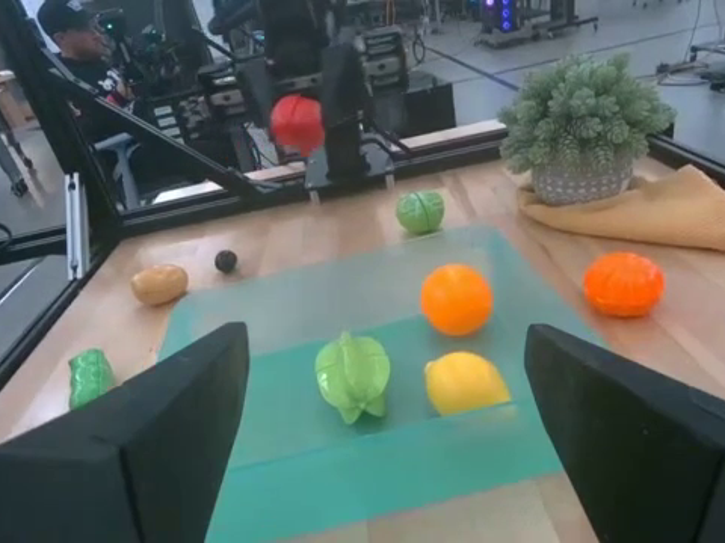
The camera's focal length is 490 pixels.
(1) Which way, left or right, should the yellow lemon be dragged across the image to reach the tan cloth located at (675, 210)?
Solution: right
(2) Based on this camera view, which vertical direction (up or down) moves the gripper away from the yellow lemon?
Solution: up
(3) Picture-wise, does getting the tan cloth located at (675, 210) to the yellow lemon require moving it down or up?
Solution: down
